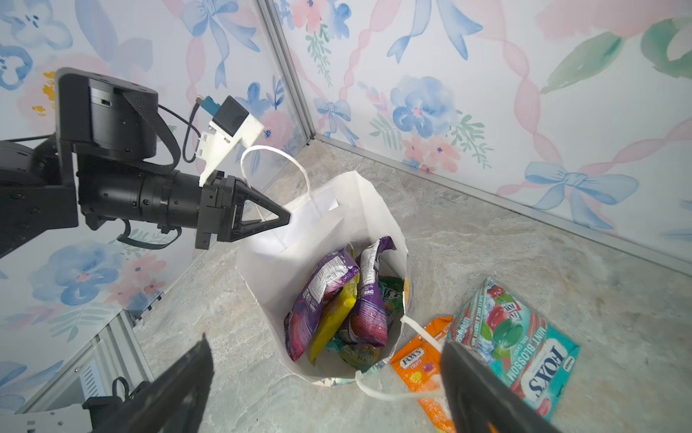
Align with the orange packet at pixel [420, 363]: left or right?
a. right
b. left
a. right
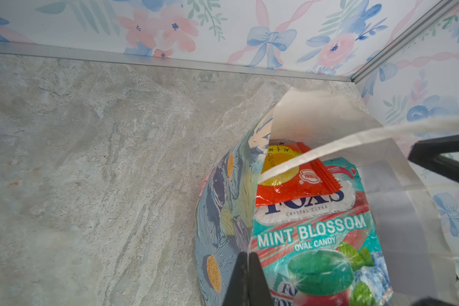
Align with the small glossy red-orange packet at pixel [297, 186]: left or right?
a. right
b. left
a. right
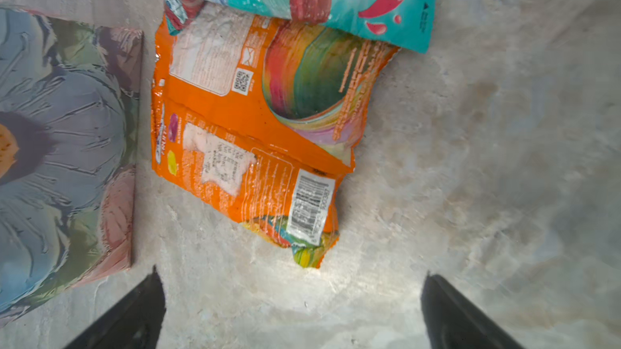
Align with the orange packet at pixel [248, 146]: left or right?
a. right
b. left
b. left
